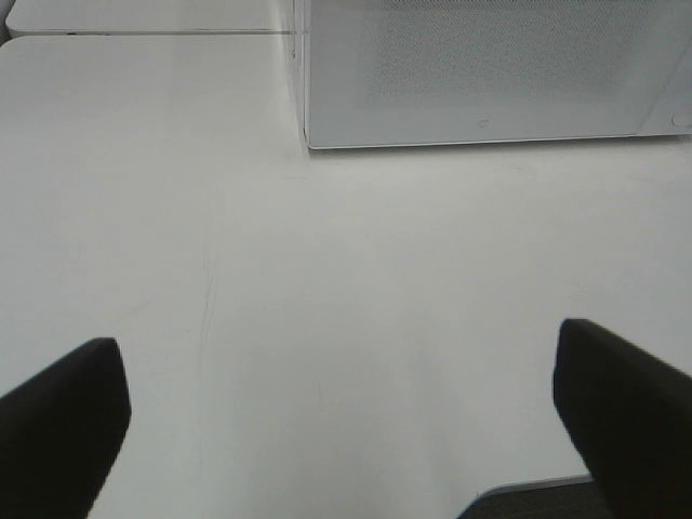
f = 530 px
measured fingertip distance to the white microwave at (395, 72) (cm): 38.6
